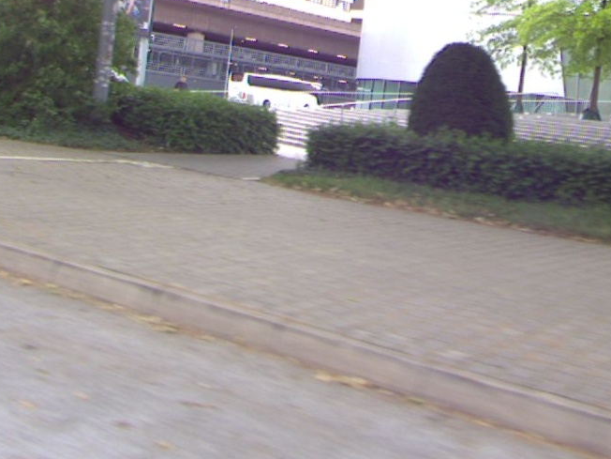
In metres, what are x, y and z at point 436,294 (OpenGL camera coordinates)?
(0.98, -0.46, -6.90)

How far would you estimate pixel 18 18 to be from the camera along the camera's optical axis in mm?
17590

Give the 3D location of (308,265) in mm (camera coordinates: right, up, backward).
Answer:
(37, -268, -7544)

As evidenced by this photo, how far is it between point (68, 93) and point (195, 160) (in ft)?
10.7

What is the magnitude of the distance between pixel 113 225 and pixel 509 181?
767 cm

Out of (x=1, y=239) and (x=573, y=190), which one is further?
(x=573, y=190)

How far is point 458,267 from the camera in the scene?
8202mm

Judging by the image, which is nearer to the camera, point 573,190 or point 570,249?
point 570,249

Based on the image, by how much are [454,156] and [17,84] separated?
9.74 m

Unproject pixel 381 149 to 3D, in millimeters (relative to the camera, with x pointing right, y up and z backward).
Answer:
(1294, 1288, -15471)

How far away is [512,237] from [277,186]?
4.60 metres

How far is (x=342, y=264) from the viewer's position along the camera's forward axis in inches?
304

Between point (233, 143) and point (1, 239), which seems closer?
point (1, 239)

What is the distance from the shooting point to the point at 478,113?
15.7 metres

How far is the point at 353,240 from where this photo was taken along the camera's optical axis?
30.0 feet

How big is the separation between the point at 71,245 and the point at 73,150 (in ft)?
30.3

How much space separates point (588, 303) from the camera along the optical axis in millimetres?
7063

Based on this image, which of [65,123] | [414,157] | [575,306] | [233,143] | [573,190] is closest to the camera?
[575,306]

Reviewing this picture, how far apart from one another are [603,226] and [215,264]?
6759 mm

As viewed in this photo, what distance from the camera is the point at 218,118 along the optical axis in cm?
1879

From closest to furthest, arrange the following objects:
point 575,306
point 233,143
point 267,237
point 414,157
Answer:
point 575,306, point 267,237, point 414,157, point 233,143

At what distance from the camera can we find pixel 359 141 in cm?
1585

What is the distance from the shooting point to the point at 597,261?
31.9 ft
